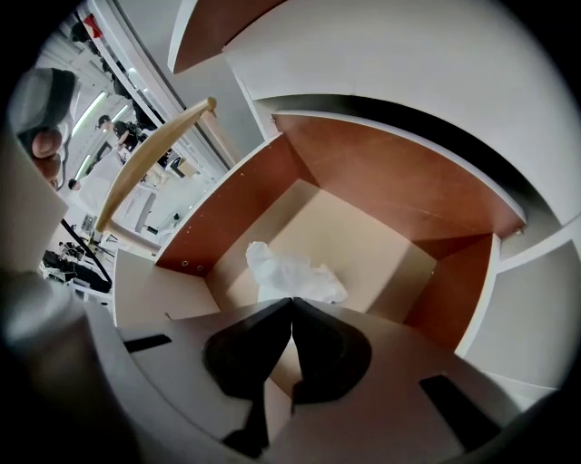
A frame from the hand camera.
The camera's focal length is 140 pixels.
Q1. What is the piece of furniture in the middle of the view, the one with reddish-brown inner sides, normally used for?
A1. It looks like a drawer, which is normally used for storing things out of sight.

Q2. Checking: how far is point x=281, y=302 from my camera right now?
A2. 97 millimetres

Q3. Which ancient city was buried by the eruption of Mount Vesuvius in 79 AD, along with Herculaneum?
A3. Pompeii was buried by that eruption along with Herculaneum.

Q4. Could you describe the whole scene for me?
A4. A wide, rounded view looks down past a dark gripper into a compartment with reddish-brown sides and a pale bottom, where a crumpled white item lies. In the upper left there is a bright room with people, a curved wooden piece, and part of a hand.

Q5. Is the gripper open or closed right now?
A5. The gripper looks closed, with its two dark fingertips meeting or nearly meeting.

Q6. What is the true 3D distance from the open desk drawer at x=371, y=237 to point x=319, y=238?
A6. 76 millimetres

